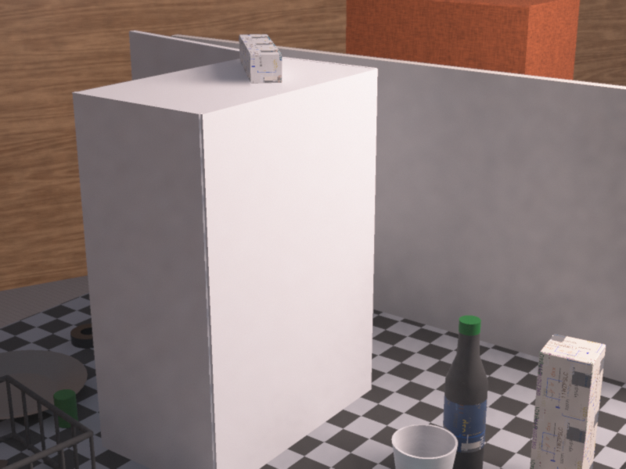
the cylinder @ (66, 405) camera distance (feet) ... 5.0
the bottle @ (467, 396) camera range (feet) ... 4.4
depth to the box @ (260, 59) (feet) ... 4.4
